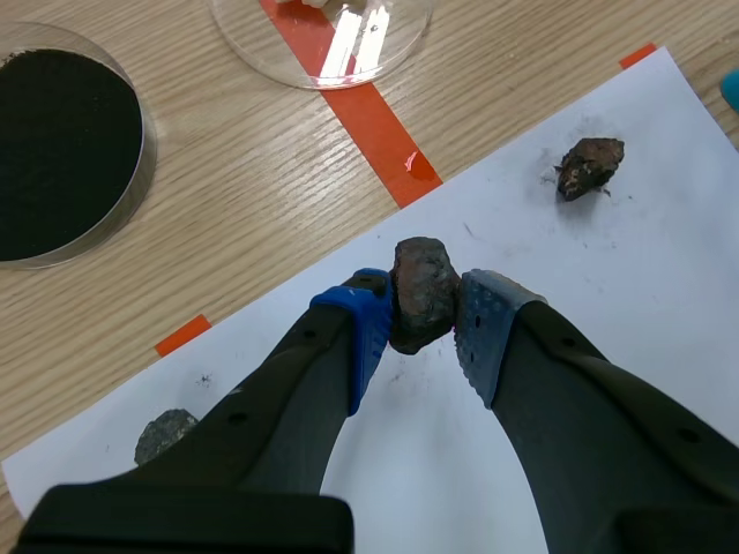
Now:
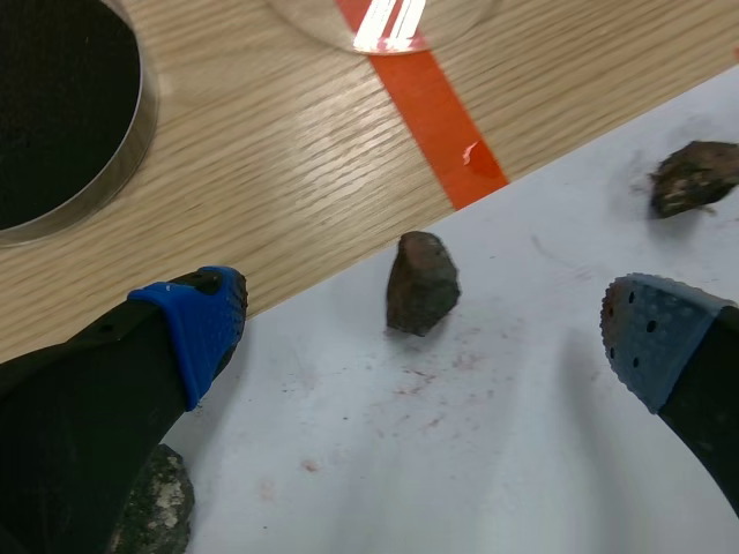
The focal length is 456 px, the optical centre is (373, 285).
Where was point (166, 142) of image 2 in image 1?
[165, 174]
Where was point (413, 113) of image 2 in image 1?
[362, 134]
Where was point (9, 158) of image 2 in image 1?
[44, 197]
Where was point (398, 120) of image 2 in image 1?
[350, 141]
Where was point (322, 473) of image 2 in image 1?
hidden
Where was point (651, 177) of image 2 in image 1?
[557, 169]
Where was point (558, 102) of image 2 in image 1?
[478, 115]
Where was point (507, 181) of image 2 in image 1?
[441, 182]
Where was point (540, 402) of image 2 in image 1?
hidden
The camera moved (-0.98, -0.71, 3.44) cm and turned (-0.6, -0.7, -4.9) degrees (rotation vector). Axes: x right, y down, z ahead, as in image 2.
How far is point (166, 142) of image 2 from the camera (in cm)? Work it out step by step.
In image 1: (165, 174)
Lens distortion: small
Corrected for the turn = (165, 174) rotated by (0.6, 0.7, 4.9) degrees = (182, 152)
Shift in x = 182 − 166 = 16 px
Pixels from centre = 182 − 373 = -191 px
Depth = (focal length × move right − pixels from centre × move ahead) / shift = (456 × (-0.98) − (-191) × 3.44) / 16 = (-446.88 − (-657.04)) / 16 = 210.16 / 16 = 13.1 cm
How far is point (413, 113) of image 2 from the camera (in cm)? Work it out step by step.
In image 1: (362, 134)
Lens distortion: small
Corrected for the turn = (362, 134) rotated by (0.6, 0.7, 4.9) degrees = (381, 129)
Shift in x = 381 − 413 = -32 px
Pixels from centre = 381 − 373 = 8 px
Depth = (focal length × move right − pixels from centre × move ahead) / shift = (456 × (-0.98) − 8 × 3.44) / (-32) = (-446.88 − 27.52) / (-32) = -474.4 / (-32) = 14.8 cm
